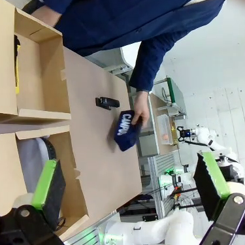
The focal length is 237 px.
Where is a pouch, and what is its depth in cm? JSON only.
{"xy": [127, 129], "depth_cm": 97.1}
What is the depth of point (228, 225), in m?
0.074
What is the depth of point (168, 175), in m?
2.077
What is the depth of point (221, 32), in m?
3.138
